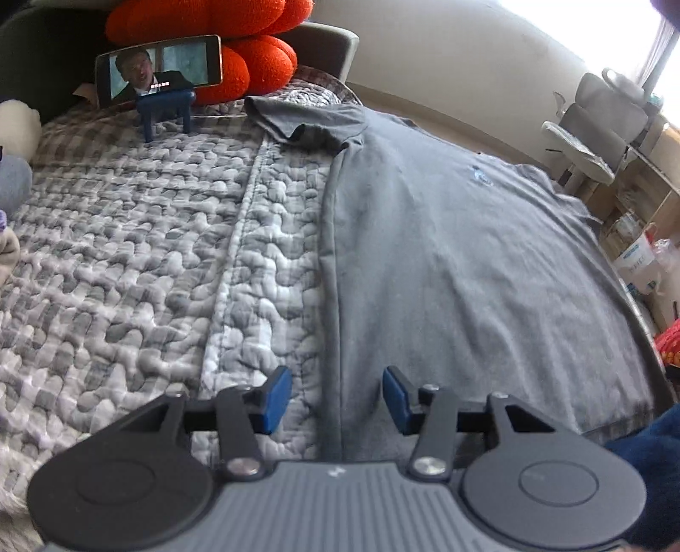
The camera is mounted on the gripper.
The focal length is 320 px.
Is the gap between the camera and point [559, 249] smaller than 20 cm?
no
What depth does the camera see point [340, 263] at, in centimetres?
Depth: 22.5 cm.
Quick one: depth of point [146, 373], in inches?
It's 6.3 in away.
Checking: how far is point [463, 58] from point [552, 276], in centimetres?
Close to 201.8 cm.
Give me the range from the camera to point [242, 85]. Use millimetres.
Estimated at 379 mm.
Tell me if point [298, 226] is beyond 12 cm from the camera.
yes
